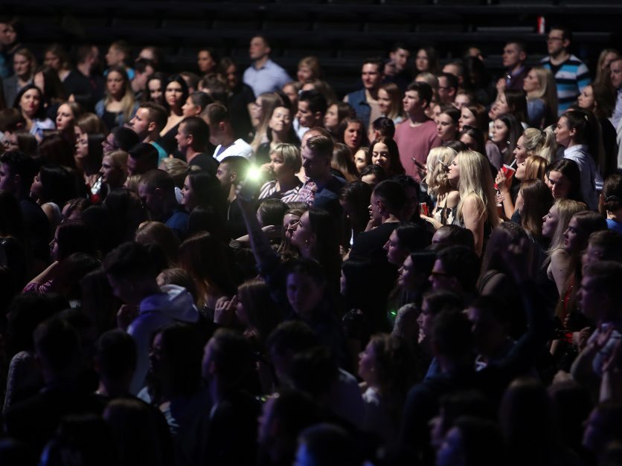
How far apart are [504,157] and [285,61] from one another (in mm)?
11003

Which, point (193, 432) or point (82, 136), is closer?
point (193, 432)

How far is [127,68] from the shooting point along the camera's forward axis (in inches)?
1037

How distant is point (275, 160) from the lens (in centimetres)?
1619

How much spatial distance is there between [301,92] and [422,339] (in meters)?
11.0

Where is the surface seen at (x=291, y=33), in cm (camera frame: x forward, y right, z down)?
(2957, -28, -285)

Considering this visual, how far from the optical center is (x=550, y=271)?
12.4 m

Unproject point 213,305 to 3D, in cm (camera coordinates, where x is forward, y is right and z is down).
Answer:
(1157, -54, 40)

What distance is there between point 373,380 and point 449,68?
14.5 meters

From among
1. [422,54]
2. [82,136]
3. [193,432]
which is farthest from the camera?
[422,54]

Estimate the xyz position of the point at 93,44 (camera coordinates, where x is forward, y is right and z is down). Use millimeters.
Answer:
(30586, -3213, -2790)

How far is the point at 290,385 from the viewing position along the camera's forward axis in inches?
328

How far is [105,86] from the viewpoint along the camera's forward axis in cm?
2517

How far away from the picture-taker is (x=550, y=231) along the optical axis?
1282cm

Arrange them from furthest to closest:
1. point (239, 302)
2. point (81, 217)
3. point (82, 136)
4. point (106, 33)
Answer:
point (106, 33) → point (82, 136) → point (81, 217) → point (239, 302)

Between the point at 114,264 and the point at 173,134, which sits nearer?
the point at 114,264

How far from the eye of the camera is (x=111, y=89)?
22626 mm

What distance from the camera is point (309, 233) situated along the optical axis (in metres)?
12.3

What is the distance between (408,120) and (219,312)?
8.76 m

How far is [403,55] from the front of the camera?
23.9 metres

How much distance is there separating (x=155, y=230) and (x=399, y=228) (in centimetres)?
168

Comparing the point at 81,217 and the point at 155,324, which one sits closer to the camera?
the point at 155,324

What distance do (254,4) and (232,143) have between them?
11607 mm
